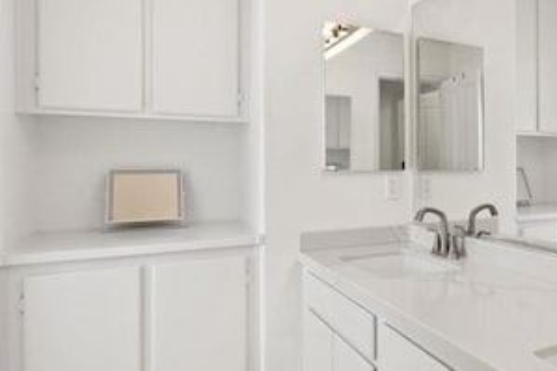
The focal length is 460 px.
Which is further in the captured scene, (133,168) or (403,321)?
(133,168)

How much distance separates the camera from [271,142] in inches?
83.0

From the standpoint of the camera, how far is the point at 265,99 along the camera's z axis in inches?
82.2

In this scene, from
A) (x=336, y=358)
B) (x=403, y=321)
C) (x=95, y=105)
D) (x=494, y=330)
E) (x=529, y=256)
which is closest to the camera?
(x=494, y=330)

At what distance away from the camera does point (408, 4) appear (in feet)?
7.31

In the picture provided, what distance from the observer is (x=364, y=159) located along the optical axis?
2.19 m

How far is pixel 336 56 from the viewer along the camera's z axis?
7.06ft

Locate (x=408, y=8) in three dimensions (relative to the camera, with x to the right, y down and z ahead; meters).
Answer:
(0.68, -0.92, 2.23)

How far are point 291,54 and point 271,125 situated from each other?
0.34 m

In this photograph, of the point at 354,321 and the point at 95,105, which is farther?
the point at 95,105

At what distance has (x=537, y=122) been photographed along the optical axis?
1405mm

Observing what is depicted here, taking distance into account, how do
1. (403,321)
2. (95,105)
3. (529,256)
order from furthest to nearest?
(95,105) → (529,256) → (403,321)

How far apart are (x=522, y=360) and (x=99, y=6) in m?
2.13

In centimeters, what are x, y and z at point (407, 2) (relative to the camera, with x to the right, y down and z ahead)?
(67, -95, 223)

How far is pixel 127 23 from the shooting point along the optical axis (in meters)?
2.21

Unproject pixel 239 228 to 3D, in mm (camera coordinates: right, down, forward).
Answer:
(-151, 205, 2391)

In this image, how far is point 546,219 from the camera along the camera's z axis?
1.40m

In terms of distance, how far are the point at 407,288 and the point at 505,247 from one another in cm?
45

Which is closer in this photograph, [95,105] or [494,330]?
[494,330]

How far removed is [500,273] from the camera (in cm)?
151

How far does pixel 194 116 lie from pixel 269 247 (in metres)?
0.72

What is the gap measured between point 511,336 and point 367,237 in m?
1.24

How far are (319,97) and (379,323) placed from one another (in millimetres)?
1138
